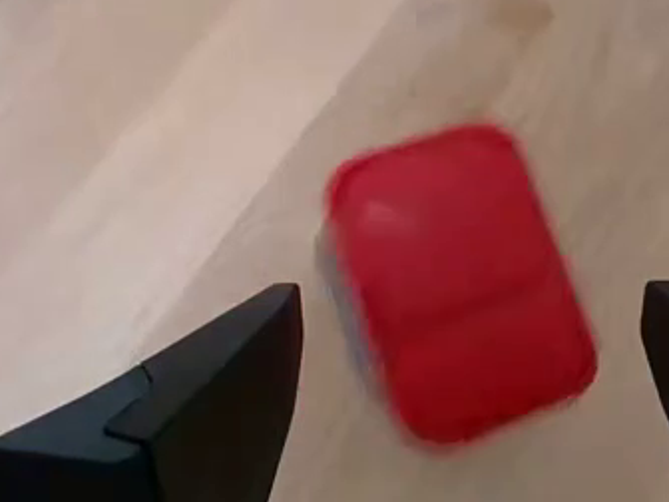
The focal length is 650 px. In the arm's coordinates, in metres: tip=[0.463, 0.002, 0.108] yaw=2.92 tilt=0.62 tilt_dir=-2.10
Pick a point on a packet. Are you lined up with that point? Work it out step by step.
Packet: at (458, 279)
Going straight down, the gripper lands at: (427, 326)
Gap right in the image ~ 0.007 m
Gap up in the image ~ 0.010 m
Image right, in the arm's axes = (cos(yaw), sin(yaw)) = (cos(2.92), sin(2.92)) = (-0.976, 0.220)
Image up, in the arm's axes = (-sin(yaw), cos(yaw)) = (-0.220, -0.976)
Move = gap right * image right + gap up * image up = 0.007 * (-0.976, 0.220) + 0.010 * (-0.220, -0.976) = (-0.009, -0.008) m
Goal = tip + move = (0.463, 0.002) + (-0.009, -0.008) = (0.454, -0.006) m
Distance to move = sqrt((-0.009)**2 + (-0.008)**2) = 0.012 m
Lined up (within 0.02 m)? 0.012 < 0.02, so yes
